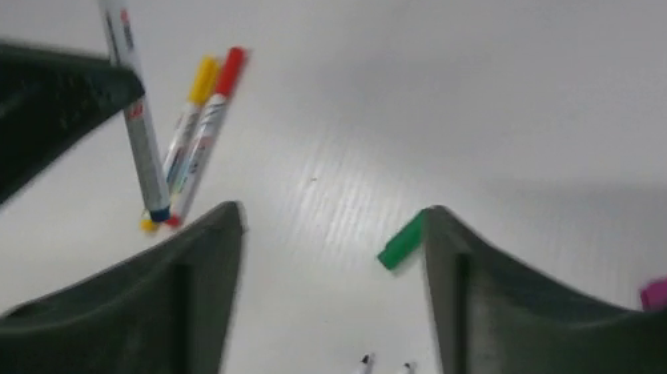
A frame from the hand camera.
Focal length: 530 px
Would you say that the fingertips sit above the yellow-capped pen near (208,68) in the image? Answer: Nope.
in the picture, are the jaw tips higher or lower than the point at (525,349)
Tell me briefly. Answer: The jaw tips are higher in the picture.
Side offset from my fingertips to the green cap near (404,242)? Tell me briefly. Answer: 3.0 centimetres right.
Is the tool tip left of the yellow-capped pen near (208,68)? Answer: nope
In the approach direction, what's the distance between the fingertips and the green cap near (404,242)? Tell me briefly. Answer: About 6.0 centimetres, forward only.
